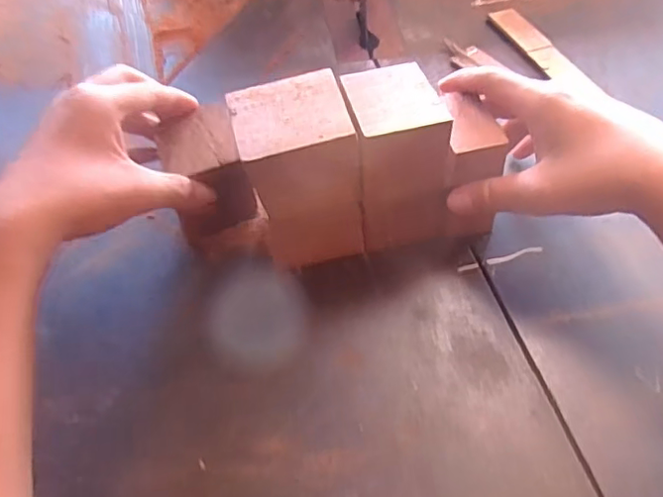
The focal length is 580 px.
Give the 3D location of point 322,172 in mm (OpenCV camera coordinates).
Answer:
(-5, -41, 319)

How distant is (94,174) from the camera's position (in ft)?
1.00

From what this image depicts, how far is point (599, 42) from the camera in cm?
49.7

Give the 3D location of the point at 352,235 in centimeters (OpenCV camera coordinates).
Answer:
(1.3, -0.8, 36.9)

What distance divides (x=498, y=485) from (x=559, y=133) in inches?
7.48

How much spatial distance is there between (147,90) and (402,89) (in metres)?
0.15

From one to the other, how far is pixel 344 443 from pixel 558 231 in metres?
0.20

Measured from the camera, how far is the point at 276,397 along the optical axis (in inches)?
13.26

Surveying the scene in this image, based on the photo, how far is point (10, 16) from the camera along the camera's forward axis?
1.907ft

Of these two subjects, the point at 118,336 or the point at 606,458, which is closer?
the point at 606,458

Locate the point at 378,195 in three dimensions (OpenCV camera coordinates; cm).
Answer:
(2.7, -3.1, 34.1)

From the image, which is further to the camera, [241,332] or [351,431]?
[241,332]

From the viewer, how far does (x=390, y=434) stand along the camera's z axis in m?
0.32

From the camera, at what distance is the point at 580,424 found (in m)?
0.32

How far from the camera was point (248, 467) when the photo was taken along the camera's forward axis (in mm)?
316

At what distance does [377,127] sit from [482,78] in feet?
0.30

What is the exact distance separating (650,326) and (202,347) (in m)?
0.27

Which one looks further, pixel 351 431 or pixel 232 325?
pixel 232 325

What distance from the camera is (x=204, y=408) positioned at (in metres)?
0.34

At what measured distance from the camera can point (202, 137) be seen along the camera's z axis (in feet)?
1.24

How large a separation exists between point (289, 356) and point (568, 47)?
0.36 metres
